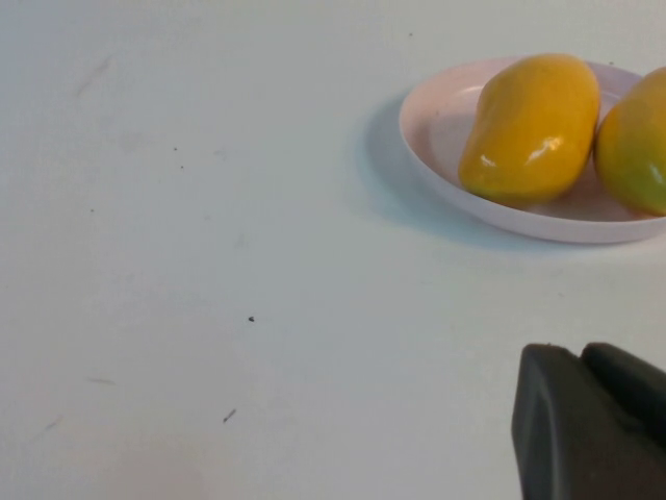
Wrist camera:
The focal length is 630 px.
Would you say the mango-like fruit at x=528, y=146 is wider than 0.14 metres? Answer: no
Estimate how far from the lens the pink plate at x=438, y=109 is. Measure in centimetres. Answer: approximately 41.1 centimetres
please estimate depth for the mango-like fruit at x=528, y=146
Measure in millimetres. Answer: approximately 307 millimetres
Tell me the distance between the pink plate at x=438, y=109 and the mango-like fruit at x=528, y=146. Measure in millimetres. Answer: approximately 114 millimetres
